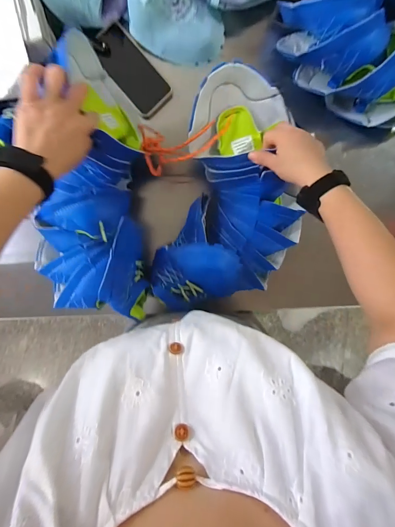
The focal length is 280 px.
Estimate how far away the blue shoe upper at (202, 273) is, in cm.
47.0
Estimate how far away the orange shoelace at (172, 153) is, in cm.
43.6
